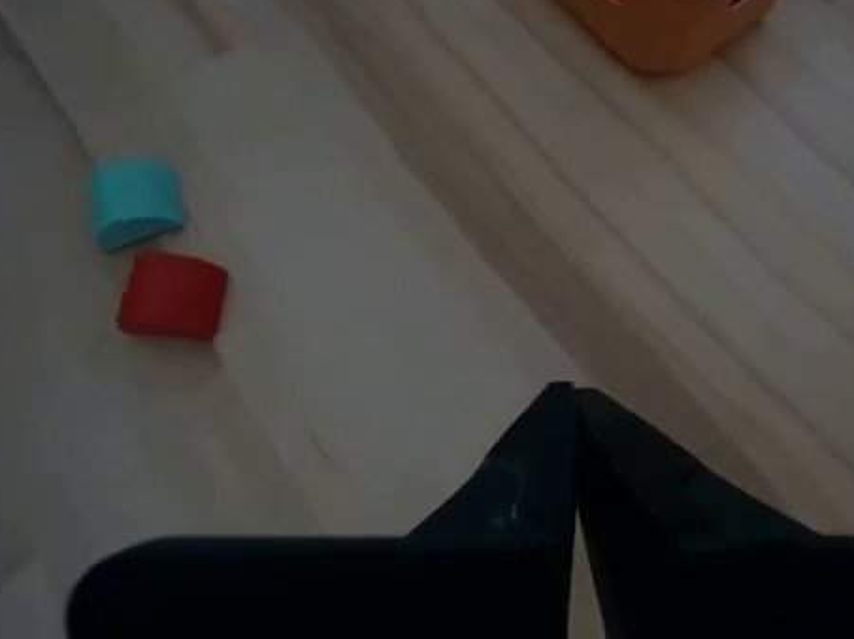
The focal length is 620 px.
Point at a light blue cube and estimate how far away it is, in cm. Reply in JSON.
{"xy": [134, 195], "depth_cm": 25.7}
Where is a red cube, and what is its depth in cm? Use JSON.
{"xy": [172, 298], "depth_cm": 23.9}
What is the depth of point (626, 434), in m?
0.083
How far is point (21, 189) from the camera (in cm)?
28.0
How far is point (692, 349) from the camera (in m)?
0.244
